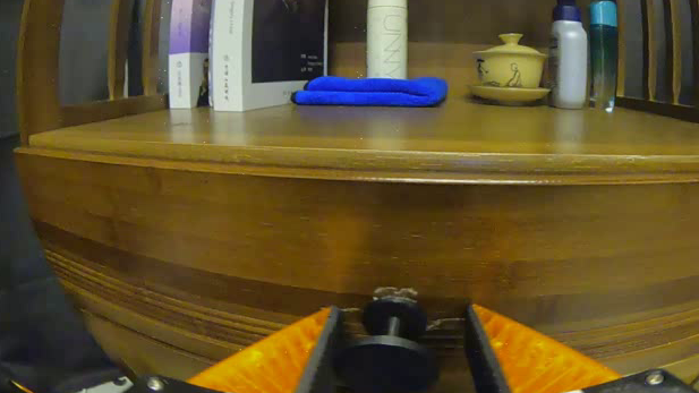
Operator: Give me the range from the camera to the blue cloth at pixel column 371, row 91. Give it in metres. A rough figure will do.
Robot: 0.33 m
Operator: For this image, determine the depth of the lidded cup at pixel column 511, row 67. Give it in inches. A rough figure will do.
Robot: 12 in
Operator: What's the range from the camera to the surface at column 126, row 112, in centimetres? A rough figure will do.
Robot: 30 cm
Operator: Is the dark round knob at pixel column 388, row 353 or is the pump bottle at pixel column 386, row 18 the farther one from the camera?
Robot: the pump bottle
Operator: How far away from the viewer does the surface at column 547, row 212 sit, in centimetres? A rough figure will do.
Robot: 13 cm
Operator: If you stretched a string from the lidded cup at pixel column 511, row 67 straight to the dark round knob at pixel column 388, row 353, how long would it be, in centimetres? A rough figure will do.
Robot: 32 cm
